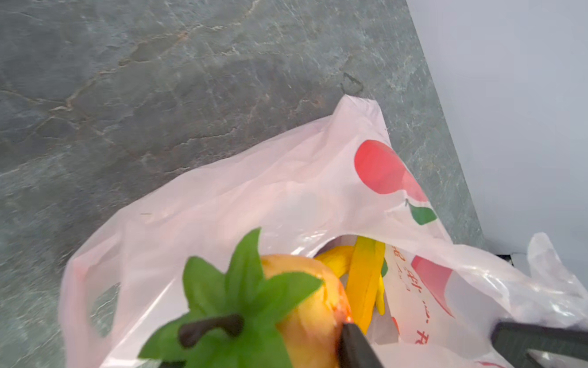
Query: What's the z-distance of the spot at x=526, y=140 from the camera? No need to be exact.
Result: 0.56 meters
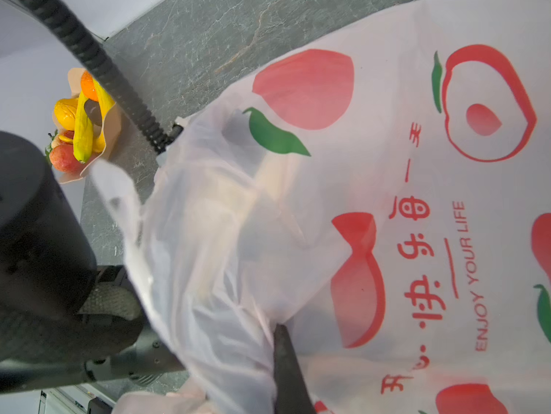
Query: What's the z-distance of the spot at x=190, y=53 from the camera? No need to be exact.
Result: 0.42 meters
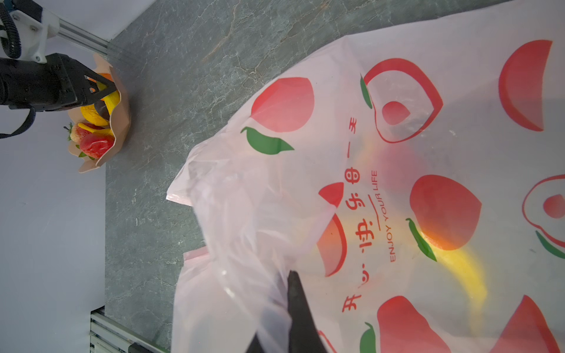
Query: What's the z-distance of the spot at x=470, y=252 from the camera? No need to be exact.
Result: 0.17 meters
